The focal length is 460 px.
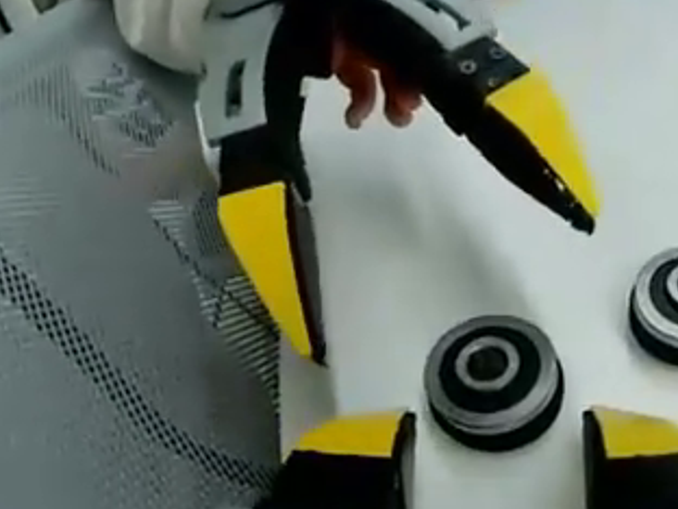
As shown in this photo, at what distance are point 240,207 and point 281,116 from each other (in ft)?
0.124

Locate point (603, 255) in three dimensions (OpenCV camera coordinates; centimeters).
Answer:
(10.4, 0.2, 16.3)

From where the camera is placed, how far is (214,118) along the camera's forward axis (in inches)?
5.70

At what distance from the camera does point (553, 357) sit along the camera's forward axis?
12.5cm

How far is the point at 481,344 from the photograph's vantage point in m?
0.138

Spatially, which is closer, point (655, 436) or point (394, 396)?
point (655, 436)

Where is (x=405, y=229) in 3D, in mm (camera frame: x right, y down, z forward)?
(32, -12, 224)

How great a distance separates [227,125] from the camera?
0.462ft

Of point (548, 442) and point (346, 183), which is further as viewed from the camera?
point (346, 183)

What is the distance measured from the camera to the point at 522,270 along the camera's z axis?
176mm

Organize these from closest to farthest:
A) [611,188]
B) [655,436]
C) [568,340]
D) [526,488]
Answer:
[655,436] → [526,488] → [568,340] → [611,188]

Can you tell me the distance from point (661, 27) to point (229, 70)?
0.369m

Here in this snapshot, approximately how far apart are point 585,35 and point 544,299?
291 millimetres

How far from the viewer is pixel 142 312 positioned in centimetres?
20.0

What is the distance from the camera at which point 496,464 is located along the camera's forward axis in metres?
0.126

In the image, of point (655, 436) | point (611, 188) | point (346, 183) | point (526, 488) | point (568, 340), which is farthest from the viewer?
point (346, 183)

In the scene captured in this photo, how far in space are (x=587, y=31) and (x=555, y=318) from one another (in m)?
0.313

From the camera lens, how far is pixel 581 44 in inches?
12.25

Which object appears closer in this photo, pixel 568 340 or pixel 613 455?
pixel 613 455

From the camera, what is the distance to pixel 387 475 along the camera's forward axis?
88mm

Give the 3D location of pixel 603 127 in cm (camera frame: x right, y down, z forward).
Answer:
(14.7, -7.2, 22.2)

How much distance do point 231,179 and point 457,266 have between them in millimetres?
105

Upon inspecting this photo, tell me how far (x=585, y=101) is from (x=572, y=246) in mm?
134
